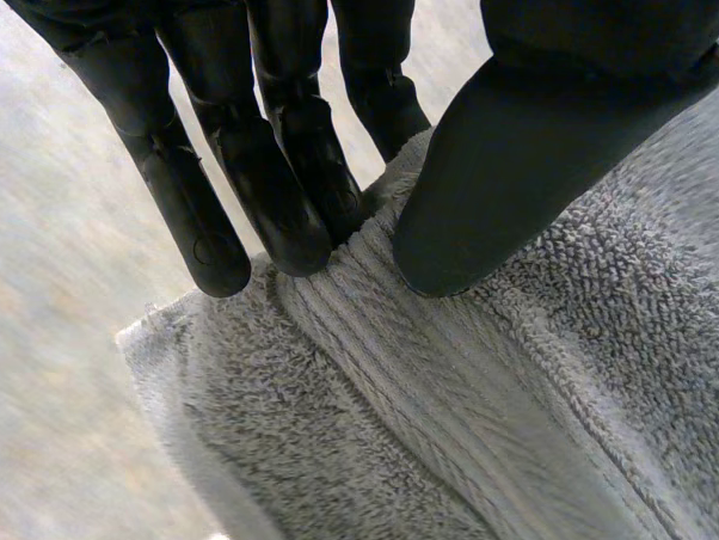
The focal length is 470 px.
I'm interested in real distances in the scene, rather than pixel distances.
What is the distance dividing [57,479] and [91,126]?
0.453m

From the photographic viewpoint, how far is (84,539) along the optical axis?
1.847 feet

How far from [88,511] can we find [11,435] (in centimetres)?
13.3

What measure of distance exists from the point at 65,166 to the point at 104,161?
0.047 metres

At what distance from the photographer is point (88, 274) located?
23.89 inches

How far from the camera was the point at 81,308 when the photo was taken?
0.598 m

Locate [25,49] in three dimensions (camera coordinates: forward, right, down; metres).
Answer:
(0.601, -0.429, -0.284)

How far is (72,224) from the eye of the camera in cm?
60.1

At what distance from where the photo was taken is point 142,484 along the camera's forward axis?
1.938 ft

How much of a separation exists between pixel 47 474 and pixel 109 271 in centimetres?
26.0

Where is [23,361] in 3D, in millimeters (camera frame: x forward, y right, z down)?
(574, -420, 114)

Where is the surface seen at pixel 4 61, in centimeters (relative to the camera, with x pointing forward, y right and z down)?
(59.2, -45.0, -26.4)

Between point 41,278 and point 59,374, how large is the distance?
0.408 feet

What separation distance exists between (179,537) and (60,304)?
13.41 inches

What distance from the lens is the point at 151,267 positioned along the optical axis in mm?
624

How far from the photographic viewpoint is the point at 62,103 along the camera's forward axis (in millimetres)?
609

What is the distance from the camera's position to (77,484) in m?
0.567

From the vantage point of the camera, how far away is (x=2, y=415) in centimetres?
56.0
